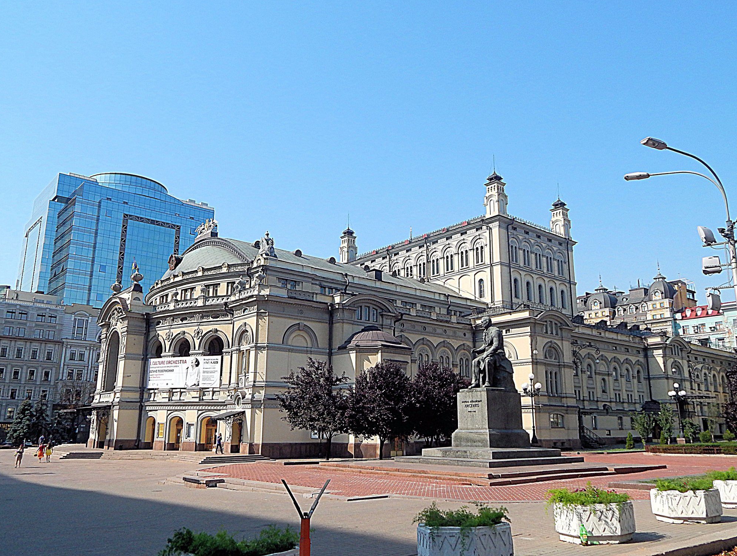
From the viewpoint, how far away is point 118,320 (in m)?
53.1

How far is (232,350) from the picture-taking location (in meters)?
47.1

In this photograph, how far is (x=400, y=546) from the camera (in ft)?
34.4

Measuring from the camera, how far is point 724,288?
1893 centimetres

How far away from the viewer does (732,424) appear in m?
52.8

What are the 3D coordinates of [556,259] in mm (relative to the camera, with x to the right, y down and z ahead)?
(23166, -2320, 75055)

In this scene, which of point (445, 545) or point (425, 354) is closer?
point (445, 545)

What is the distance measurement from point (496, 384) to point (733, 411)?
37.9 meters

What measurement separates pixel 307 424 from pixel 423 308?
89.1ft

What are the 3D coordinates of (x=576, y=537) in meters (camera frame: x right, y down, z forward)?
(3.42, 4.27, 10.04)

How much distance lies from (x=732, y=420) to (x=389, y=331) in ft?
102

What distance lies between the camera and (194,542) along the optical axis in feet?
23.1

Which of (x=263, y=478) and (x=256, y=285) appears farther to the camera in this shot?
(x=256, y=285)

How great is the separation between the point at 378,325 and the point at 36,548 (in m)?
39.9

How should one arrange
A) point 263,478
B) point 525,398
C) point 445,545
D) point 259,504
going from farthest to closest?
point 525,398 > point 263,478 > point 259,504 > point 445,545

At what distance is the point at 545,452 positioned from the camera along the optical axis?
25858 millimetres

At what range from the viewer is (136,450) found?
47694 millimetres

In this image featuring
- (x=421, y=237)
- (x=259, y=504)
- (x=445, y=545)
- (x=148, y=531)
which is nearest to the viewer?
(x=445, y=545)

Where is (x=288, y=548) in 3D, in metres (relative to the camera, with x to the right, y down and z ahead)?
(-0.99, 3.33, 7.51)

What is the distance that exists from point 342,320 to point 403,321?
25.1 ft

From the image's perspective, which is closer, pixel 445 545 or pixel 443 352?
pixel 445 545

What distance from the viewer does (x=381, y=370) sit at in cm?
3853

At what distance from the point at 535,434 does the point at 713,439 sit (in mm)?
25976
